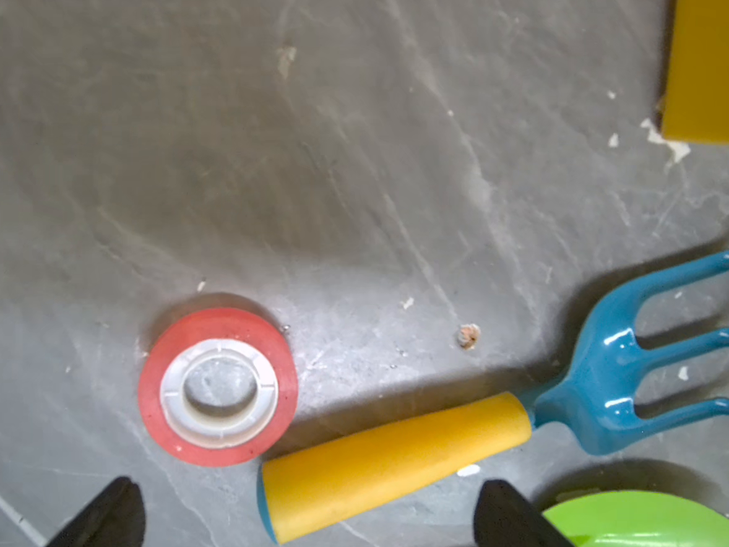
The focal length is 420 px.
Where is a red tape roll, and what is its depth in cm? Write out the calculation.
Location: (228, 323)
Edges: (138, 387), (297, 387)
Apparent span = 297 - 138 = 159 px
Real span: about 5.4 cm
Depth = focal length * real span / apparent span = 420 * 5.4 / 159 = 14.3 cm
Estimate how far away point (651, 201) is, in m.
0.157
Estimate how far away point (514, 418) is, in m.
0.152
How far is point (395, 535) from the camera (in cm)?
18.1
